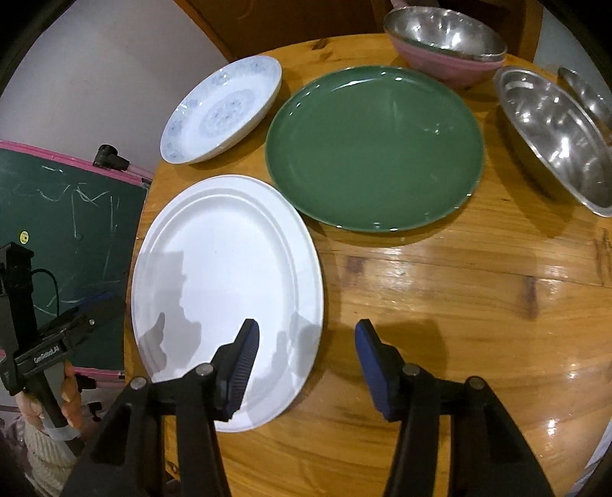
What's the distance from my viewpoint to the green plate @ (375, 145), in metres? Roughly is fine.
It's about 0.16m away.
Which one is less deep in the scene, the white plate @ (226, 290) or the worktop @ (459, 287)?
The worktop is closer to the camera.
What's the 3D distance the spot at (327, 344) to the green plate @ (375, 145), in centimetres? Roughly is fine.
Straight line: 16cm.
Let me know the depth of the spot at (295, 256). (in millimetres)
Somewhere near 155mm.
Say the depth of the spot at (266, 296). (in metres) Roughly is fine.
Close to 0.17m.
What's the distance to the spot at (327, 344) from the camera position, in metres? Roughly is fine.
I'd say 0.16m.
